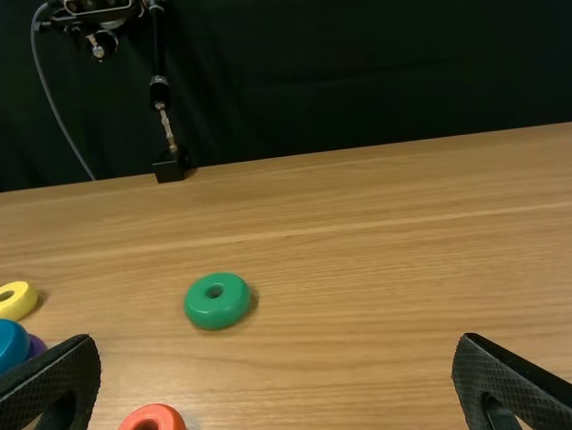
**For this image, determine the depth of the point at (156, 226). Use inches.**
about 18.7 inches

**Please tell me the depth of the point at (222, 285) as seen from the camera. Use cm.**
about 32.7 centimeters

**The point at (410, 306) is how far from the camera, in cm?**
about 30.2 centimeters

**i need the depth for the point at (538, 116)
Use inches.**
about 26.4 inches

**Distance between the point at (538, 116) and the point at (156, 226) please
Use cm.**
about 67.7 centimeters

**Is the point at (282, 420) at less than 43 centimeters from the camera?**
yes

